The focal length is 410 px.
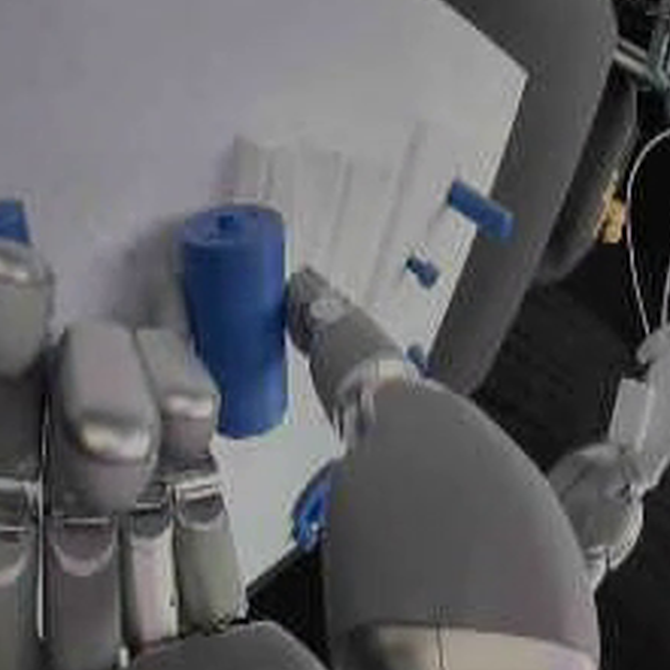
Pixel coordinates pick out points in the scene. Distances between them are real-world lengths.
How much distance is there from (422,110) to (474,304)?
0.305 meters

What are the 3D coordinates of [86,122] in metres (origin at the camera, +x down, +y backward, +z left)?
(-0.048, -0.090, 0.063)

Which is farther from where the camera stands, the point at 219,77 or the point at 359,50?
the point at 359,50

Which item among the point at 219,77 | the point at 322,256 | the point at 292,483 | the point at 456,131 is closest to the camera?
the point at 219,77

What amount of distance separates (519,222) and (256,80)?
43.2cm

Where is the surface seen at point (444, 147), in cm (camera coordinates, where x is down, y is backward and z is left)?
(-9.0, -23.7, -6.7)

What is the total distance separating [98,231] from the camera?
0.349ft

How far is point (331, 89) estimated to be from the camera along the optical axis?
15.4cm

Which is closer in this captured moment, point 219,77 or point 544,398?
point 219,77

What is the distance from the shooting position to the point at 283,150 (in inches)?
5.89

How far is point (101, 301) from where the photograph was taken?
0.384ft

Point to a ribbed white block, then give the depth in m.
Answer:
(331, 192), 0.182 m

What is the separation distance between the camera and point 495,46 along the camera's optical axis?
0.243 m

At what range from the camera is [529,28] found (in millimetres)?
279

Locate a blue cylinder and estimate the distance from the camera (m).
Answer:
[234, 316], 0.125 m

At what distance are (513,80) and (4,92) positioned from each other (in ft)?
1.042

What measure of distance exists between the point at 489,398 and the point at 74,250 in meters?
1.635

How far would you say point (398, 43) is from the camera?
171 mm

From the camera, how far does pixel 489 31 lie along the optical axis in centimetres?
23.7
